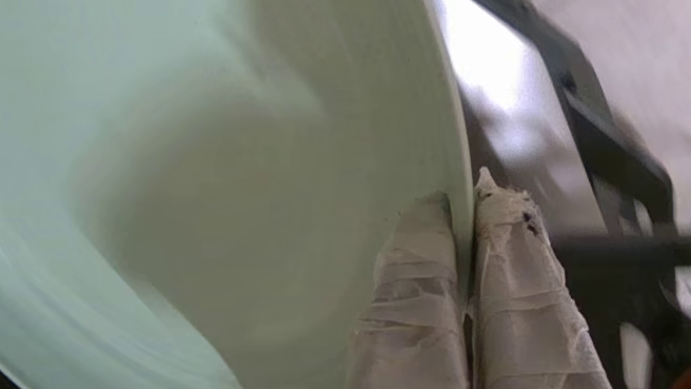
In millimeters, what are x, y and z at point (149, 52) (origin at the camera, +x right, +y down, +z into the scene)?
(-44, -32, 164)

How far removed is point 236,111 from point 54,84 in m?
0.050

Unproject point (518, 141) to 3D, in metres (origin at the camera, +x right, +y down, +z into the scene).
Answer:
(0.123, -0.037, 0.478)

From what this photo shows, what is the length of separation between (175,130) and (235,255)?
3.4 cm

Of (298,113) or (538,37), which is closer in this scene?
(298,113)

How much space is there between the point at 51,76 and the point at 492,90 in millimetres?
341

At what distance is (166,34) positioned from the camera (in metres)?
0.159

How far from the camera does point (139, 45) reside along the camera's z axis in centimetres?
16.4

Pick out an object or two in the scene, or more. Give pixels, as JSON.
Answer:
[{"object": "mint-green plate", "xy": [98, 138]}]

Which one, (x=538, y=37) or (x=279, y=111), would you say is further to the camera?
(x=538, y=37)

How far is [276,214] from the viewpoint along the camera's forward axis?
16.8cm

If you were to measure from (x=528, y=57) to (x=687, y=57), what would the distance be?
0.878ft

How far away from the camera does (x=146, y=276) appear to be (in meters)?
0.190

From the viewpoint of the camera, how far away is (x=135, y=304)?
0.193m

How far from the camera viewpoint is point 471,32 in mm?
457

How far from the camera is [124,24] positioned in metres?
0.163

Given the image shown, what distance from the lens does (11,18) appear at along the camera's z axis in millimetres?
172
